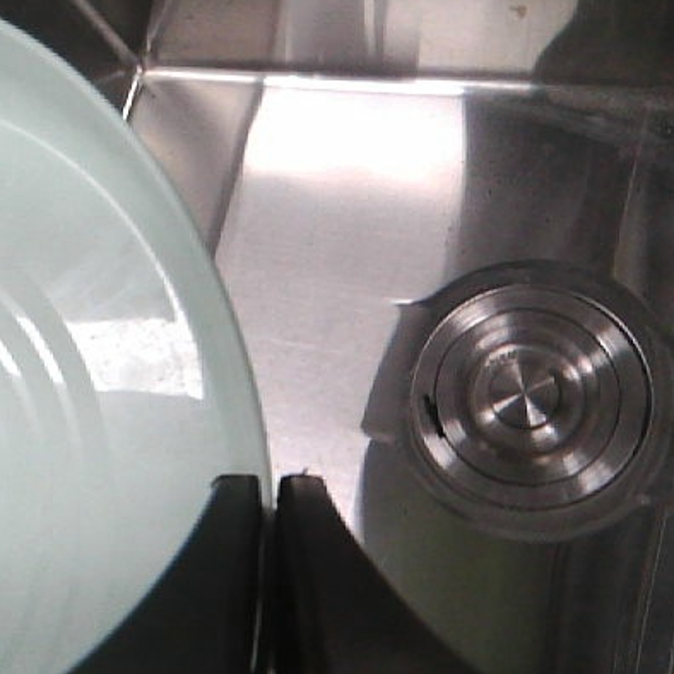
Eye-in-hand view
[request] Does the round drain at column 532, row 404 stretch wider than 6 cm? Answer yes or no.
[reply] yes
